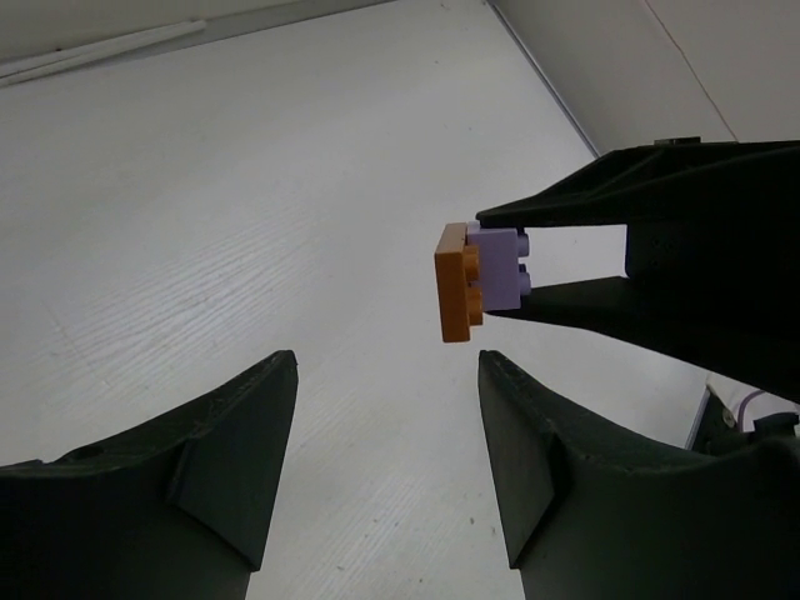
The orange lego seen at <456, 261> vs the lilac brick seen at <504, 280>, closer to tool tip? The orange lego
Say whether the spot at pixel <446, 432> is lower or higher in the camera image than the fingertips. Lower
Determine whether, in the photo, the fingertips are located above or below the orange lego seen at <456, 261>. Below
